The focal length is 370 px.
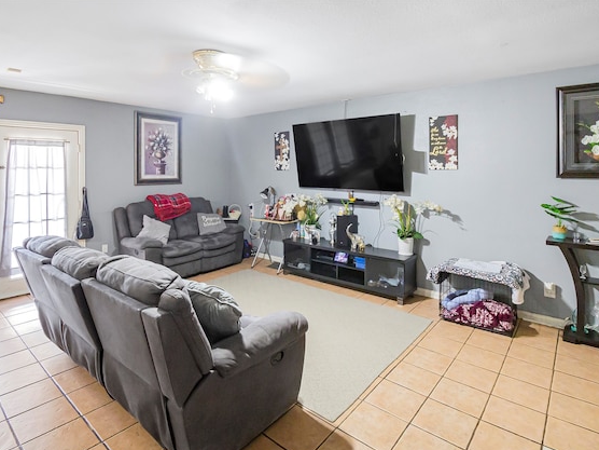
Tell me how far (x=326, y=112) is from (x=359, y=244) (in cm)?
186

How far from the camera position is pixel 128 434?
6.60ft

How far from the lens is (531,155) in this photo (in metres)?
3.56

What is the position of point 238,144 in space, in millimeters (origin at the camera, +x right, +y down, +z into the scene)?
(-1053, -1388, 6261)

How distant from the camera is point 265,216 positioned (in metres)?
5.59

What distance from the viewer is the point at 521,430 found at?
2.13 m

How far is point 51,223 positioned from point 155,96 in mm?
2032

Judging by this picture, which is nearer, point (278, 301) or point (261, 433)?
point (261, 433)

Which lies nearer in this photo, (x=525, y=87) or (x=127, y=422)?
(x=127, y=422)

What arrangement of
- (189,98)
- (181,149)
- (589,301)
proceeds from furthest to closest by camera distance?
1. (181,149)
2. (189,98)
3. (589,301)

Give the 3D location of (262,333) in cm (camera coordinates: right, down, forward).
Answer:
(-20, 58, 194)

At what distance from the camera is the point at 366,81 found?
12.4ft

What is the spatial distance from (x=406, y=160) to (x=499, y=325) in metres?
2.02

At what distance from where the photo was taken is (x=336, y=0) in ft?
6.64

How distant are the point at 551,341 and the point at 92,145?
5.47 metres

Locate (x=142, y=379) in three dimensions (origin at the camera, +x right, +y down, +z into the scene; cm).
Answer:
(-80, 79, 183)

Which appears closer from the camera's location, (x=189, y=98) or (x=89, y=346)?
(x=89, y=346)

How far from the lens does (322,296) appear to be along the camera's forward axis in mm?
4302

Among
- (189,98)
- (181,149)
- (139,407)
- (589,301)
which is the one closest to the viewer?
(139,407)

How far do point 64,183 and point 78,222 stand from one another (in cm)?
51

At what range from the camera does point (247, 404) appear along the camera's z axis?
1.87m

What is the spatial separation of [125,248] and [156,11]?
3.45m

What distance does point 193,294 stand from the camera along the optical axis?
188 centimetres
